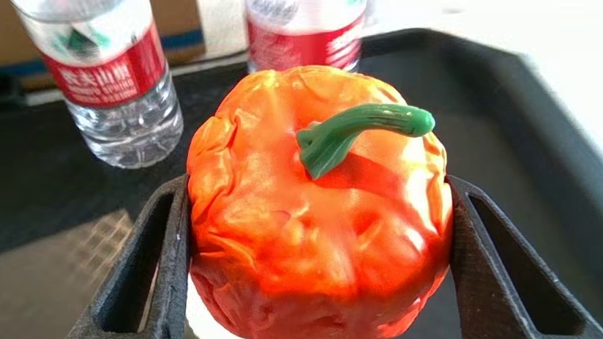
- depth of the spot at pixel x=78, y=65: 25.7 cm
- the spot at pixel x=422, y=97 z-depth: 37.1 cm
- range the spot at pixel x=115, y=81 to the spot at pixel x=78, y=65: 2.1 cm
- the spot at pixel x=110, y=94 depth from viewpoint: 27.5 cm
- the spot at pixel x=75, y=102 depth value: 27.8 cm
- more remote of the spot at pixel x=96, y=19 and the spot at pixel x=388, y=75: the spot at pixel x=388, y=75
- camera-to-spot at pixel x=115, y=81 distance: 27.0 cm
